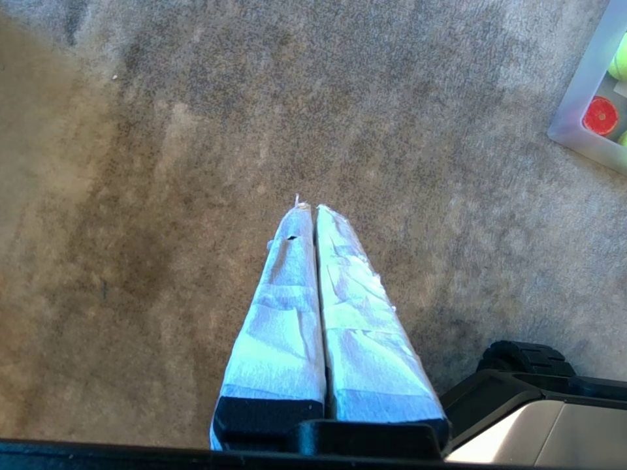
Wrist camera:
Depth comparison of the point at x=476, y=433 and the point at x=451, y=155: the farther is the point at x=451, y=155.
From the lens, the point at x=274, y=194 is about 22.5 in away.
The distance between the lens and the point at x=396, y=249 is 23.4 in.
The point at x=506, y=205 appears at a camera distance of 24.1 in.
